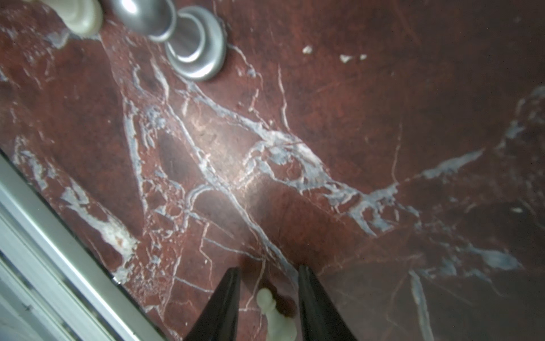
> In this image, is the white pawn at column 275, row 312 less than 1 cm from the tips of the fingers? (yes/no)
No
